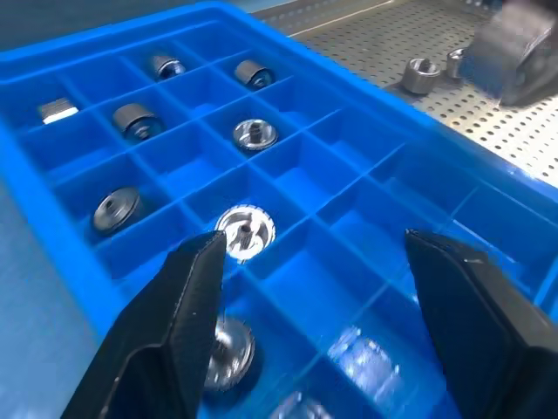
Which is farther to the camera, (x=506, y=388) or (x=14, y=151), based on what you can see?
(x=14, y=151)

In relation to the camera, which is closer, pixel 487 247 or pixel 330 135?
pixel 487 247

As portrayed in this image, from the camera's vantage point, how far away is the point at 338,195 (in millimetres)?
210

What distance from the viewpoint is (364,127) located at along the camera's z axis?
0.266 metres

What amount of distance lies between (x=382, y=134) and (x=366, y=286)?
12.5 cm

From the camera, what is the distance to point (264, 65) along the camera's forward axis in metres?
0.311

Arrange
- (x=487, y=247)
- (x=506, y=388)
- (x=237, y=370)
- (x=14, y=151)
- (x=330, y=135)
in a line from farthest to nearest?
(x=330, y=135) > (x=487, y=247) > (x=14, y=151) > (x=237, y=370) > (x=506, y=388)

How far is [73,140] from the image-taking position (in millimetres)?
239

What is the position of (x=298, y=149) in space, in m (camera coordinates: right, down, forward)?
(0.013, -0.044, 0.253)

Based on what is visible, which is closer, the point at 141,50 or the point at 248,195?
the point at 248,195

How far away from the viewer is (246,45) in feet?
1.039

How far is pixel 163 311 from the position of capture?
2.55 inches

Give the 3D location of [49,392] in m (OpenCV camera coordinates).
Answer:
(-0.109, 0.086, 0.158)

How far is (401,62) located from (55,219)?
1.349 feet

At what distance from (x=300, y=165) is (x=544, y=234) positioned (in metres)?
0.164

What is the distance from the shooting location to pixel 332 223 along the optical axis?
0.231m

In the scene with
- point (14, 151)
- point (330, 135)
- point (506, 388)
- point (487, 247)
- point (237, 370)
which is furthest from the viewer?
point (330, 135)

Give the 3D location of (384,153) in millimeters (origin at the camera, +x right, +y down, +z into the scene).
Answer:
(80, -43, 262)

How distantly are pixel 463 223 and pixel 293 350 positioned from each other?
154mm

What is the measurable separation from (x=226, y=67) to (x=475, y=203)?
0.229m

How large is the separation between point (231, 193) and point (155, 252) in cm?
5.9

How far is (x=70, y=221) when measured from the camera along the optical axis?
157 millimetres

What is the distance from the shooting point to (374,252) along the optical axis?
0.721ft
